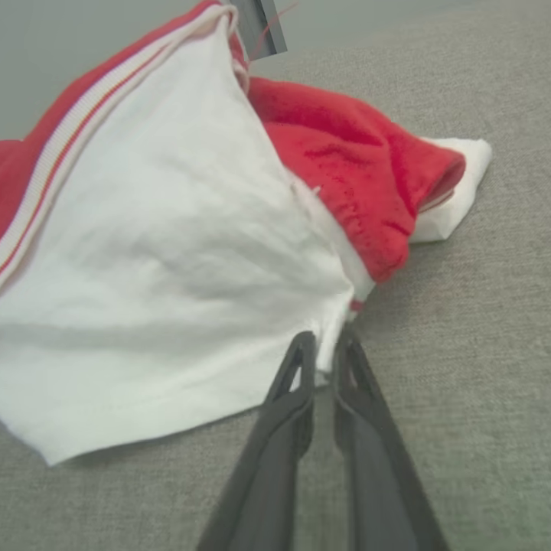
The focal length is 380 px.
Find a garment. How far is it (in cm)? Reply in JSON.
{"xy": [183, 230], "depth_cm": 10.0}
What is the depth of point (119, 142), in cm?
11.4
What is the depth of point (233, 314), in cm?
10.8
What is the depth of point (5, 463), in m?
0.125
